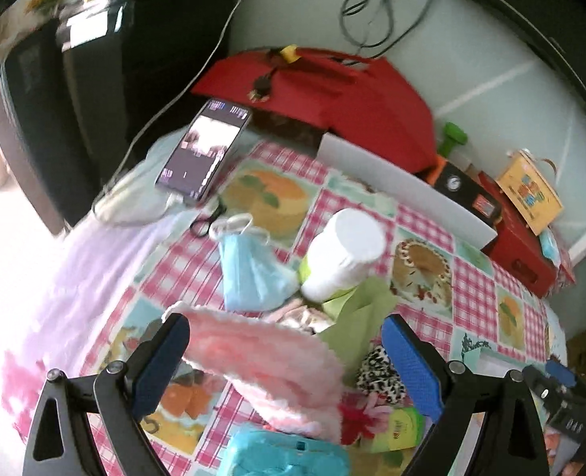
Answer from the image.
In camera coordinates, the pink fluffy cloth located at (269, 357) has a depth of 14 centimetres.
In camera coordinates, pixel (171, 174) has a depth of 29 centimetres.
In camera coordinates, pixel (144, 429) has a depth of 14 centimetres.
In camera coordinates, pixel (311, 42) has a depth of 50 centimetres.
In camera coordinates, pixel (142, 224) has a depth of 26 centimetres.
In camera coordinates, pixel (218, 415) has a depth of 17 centimetres.
